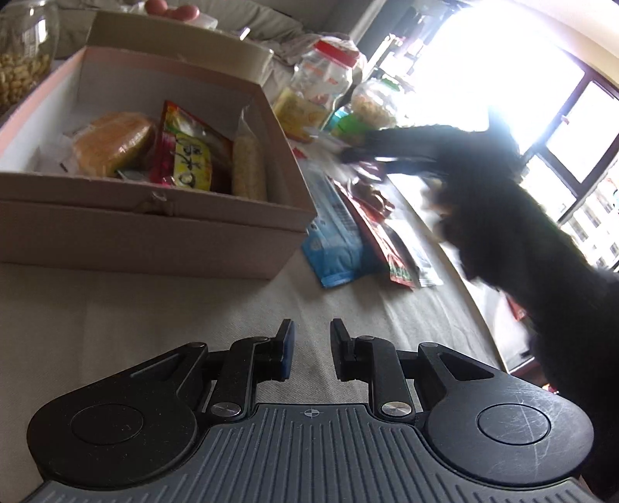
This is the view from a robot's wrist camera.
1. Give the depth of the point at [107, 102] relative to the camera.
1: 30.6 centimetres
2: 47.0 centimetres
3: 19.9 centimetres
3
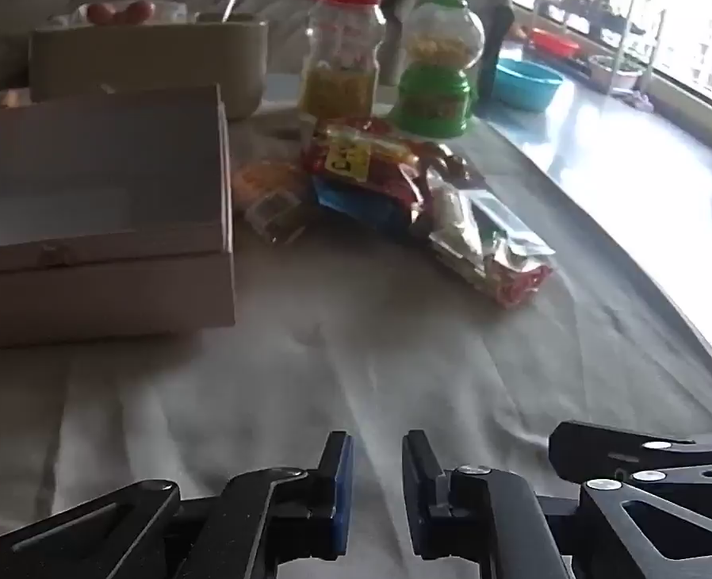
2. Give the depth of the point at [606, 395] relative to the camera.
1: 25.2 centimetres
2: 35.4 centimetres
2
